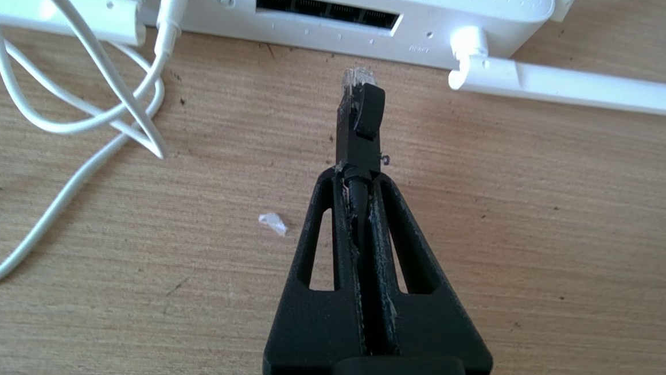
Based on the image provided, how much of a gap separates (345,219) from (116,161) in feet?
0.282

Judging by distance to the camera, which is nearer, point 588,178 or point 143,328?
point 143,328

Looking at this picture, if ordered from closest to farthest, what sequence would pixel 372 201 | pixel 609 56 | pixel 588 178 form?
pixel 372 201, pixel 588 178, pixel 609 56

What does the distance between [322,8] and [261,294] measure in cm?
11.2

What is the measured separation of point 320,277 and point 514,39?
129 mm

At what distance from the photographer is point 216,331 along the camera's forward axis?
0.372 ft

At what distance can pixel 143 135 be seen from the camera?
0.413 ft

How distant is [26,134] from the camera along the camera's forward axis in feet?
0.409

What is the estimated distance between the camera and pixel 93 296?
0.363 ft

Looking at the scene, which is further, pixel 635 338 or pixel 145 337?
pixel 635 338

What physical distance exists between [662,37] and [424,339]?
26.0 centimetres

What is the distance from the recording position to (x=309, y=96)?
15.4 centimetres

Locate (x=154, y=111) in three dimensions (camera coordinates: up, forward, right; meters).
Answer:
(0.028, 0.135, -0.065)

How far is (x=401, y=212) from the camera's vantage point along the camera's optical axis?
0.102m

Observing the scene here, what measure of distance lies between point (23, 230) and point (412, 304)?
0.394 feet

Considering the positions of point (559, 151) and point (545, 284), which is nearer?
point (545, 284)

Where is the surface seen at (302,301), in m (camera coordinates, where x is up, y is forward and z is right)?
(-0.024, 0.077, -0.006)

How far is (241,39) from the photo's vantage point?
0.519 ft

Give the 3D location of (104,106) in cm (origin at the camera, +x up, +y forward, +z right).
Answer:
(3.0, 13.5, -8.4)

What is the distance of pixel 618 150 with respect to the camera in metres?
0.182

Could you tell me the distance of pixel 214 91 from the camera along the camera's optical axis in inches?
5.72

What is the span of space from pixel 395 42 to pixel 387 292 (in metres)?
0.118

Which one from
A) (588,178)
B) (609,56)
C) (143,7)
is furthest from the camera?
(609,56)
